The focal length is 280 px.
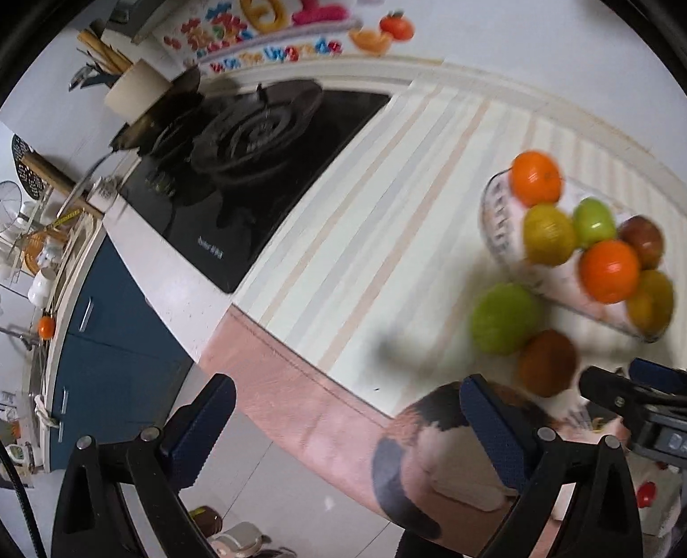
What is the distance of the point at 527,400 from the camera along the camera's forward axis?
18.2 cm

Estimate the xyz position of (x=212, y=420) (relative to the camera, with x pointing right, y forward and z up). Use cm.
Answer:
(-4.6, 7.9, -4.9)

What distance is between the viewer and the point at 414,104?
35.7cm

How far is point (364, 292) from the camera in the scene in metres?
0.264

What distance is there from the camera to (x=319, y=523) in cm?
76.4

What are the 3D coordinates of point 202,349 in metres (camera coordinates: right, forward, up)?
(-0.172, 0.293, -0.083)

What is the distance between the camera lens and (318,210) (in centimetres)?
31.9

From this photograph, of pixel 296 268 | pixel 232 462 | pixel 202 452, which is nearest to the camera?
pixel 202 452

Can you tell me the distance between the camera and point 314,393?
239 millimetres

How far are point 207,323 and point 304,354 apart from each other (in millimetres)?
139

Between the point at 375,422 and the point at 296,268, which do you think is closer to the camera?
the point at 375,422

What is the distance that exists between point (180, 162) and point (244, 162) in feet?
0.937

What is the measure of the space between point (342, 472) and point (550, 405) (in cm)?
20.0

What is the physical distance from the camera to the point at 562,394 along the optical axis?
0.171m

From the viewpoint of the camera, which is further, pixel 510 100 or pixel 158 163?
pixel 158 163

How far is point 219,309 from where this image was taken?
1.002 ft

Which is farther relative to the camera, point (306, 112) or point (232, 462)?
point (232, 462)

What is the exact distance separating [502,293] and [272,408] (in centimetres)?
23.4

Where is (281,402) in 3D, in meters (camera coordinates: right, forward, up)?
(-0.062, 0.244, -0.120)

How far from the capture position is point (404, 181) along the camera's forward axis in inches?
11.91

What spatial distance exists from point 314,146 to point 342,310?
0.251 meters

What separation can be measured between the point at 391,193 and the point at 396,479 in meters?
0.294

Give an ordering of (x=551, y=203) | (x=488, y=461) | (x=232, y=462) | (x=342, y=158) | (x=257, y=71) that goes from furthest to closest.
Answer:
(x=232, y=462)
(x=257, y=71)
(x=342, y=158)
(x=551, y=203)
(x=488, y=461)
